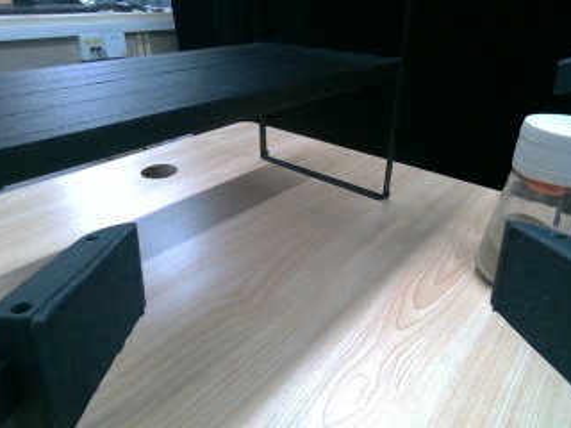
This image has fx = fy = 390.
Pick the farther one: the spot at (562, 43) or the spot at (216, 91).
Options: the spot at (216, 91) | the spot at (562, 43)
the spot at (562, 43)
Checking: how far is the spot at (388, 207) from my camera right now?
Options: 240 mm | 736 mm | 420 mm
420 mm
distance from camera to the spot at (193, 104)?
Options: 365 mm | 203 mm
203 mm
